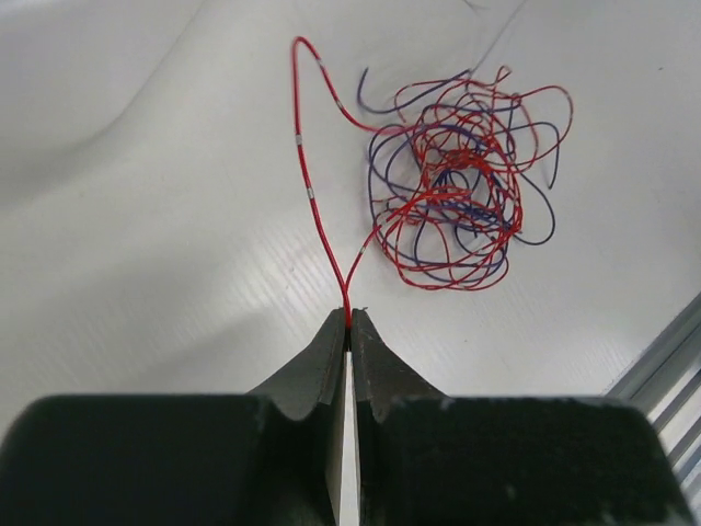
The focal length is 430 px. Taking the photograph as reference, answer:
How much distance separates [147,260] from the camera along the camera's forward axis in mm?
234

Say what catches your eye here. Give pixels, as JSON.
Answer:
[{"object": "red cable", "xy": [318, 208]}]

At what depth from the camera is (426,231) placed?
290 mm

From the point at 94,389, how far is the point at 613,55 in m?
0.454

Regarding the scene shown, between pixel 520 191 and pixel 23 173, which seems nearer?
pixel 23 173

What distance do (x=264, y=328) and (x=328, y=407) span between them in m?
0.189

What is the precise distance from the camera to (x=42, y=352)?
8.47 inches

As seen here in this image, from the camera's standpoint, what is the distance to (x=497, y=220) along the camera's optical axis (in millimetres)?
305

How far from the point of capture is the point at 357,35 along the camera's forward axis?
0.287 metres

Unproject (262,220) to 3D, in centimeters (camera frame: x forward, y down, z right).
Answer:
(25.6, -2.9, -5.4)

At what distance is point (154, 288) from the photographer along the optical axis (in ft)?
0.768

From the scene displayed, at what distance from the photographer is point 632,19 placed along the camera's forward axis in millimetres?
372

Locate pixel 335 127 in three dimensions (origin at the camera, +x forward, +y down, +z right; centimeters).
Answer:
(27.6, -9.1, -1.1)

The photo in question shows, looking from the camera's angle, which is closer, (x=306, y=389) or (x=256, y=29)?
(x=306, y=389)

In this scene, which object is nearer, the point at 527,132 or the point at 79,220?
the point at 79,220

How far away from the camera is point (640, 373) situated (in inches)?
13.47

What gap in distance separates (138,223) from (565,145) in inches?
12.25

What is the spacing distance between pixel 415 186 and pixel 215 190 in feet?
0.424
